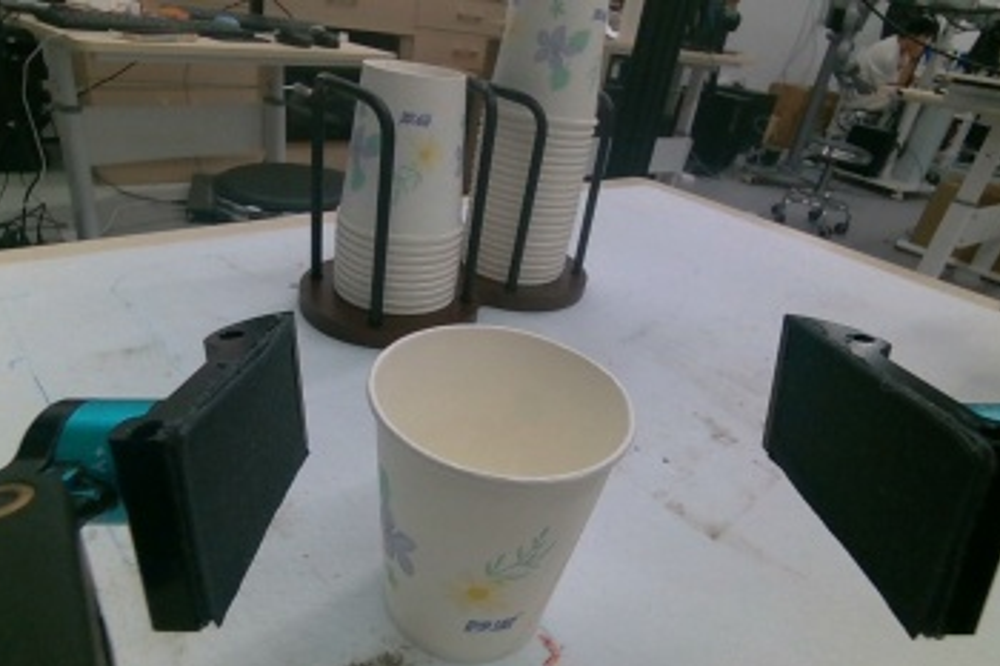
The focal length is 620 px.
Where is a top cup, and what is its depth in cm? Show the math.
Position in the image: (550, 58)
Edges: (500, 52), (600, 61)
Span in the image = √((600 − 500)² + (61 − 52)²) = 100 px
True span ≈ 5.8 cm
Distance = focal length × true span ÷ span in the image = 620 × 5.8 ÷ 100 = 36.0 cm
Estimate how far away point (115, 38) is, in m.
1.19
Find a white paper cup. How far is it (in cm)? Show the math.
Position in the image: (504, 413)
Edges: (395, 618), (537, 334)
Span in the image = √((537 − 395)² + (618 − 334)²) = 318 px
True span ≈ 9.7 cm
Distance = focal length × true span ÷ span in the image = 620 × 9.7 ÷ 318 = 18.9 cm
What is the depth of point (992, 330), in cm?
50.2
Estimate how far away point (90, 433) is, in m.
0.07
